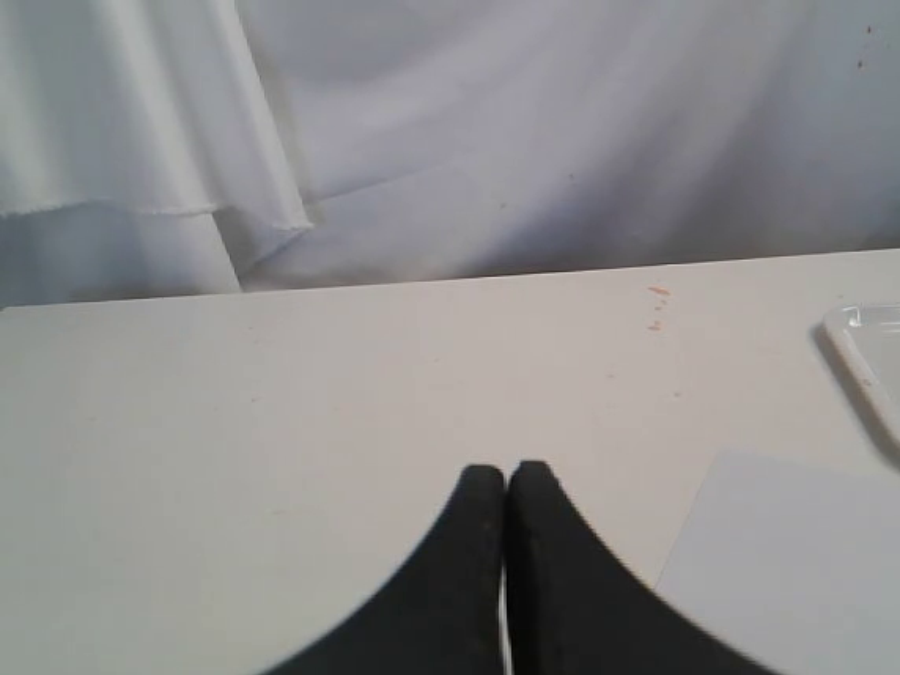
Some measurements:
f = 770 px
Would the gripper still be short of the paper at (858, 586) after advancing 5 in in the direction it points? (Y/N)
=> Y.
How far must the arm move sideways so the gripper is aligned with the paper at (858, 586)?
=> Right 6.3 in.
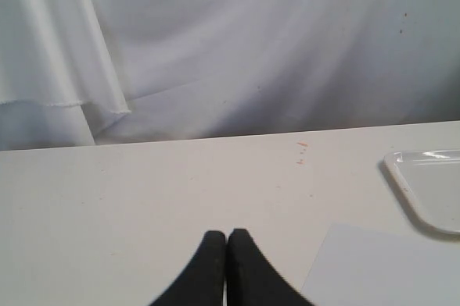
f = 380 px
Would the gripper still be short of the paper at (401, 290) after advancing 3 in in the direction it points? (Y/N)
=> Y.
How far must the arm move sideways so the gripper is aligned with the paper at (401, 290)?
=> Right 6.3 in.
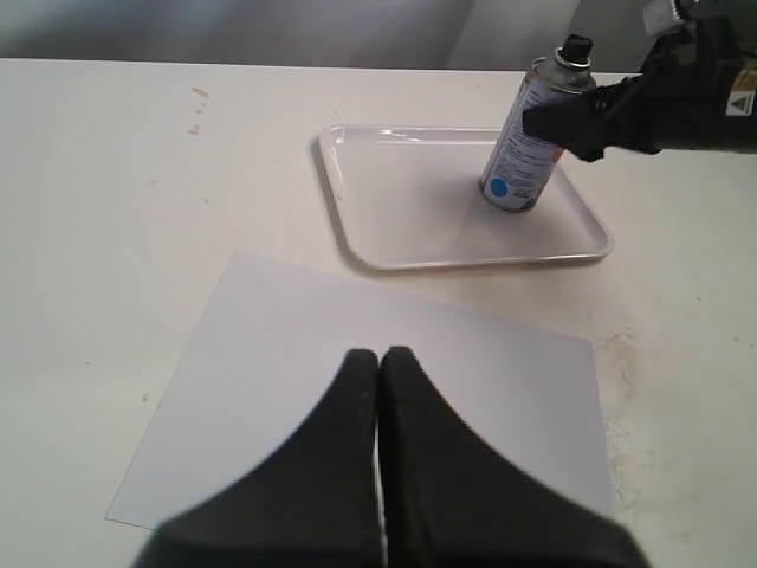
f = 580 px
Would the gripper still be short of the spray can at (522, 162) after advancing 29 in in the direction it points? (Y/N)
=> N.
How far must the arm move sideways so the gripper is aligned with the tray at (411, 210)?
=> Right 1.2 in.
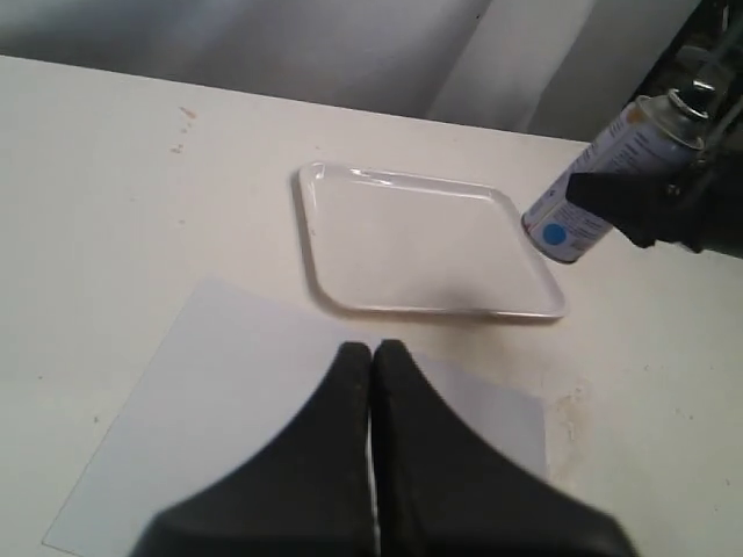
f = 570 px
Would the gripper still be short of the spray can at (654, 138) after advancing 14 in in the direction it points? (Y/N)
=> N.
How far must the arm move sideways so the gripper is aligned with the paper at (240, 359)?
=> Left 3.7 in.
